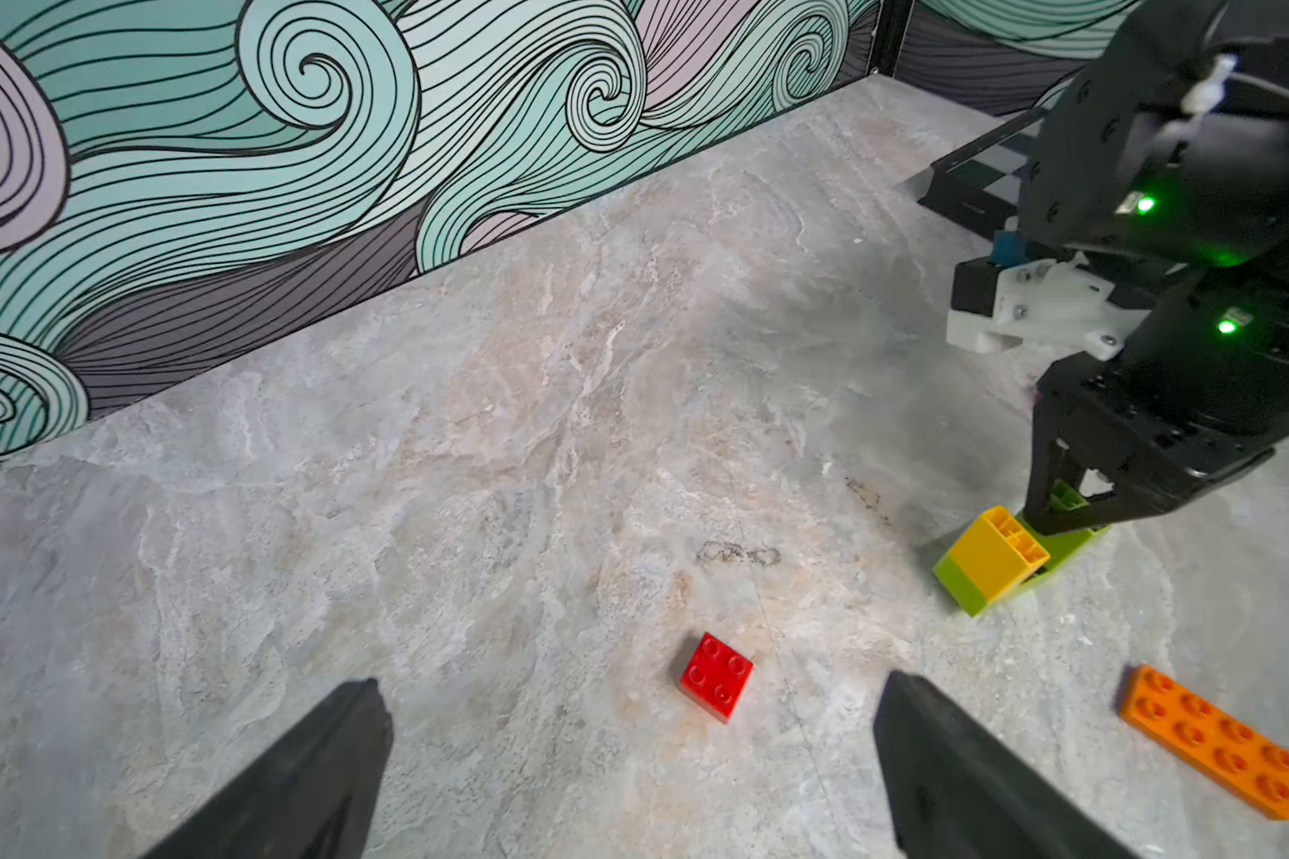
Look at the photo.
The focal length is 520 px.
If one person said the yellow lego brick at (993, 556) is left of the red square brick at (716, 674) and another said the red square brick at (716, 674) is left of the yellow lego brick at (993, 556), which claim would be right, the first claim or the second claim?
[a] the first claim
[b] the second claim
b
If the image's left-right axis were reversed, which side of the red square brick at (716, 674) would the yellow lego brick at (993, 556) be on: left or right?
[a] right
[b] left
b
